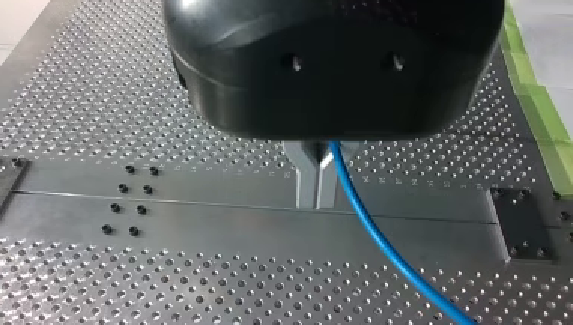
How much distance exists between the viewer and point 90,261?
0.487 metres

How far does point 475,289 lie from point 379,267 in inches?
3.94

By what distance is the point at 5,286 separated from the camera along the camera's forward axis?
0.468m

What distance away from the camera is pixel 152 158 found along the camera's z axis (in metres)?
0.587

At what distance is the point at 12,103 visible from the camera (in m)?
0.651

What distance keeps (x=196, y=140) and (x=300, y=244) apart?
8.24 inches

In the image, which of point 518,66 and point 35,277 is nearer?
point 35,277

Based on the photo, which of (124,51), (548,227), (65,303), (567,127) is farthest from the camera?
(124,51)

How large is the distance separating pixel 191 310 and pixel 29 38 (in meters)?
0.567

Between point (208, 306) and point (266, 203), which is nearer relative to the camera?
point (208, 306)

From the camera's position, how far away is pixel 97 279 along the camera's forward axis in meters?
0.473

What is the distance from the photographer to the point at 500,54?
0.761 m

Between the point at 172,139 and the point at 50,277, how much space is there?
225mm

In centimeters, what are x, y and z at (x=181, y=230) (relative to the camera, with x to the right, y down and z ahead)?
(-11.9, 7.8, 51.6)

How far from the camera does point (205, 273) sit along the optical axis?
0.481m

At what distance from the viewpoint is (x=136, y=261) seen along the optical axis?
0.491 m

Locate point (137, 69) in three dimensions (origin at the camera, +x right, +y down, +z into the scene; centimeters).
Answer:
(-23.0, -14.3, 70.9)

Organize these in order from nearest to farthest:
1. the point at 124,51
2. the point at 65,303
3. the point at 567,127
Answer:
1. the point at 65,303
2. the point at 567,127
3. the point at 124,51

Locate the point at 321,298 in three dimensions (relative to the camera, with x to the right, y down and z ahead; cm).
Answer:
(3.5, 14.0, 46.5)

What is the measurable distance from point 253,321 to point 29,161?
356 mm

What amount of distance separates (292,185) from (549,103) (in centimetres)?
41.7

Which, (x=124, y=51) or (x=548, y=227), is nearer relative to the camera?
(x=548, y=227)

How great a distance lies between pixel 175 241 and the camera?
50.7 cm
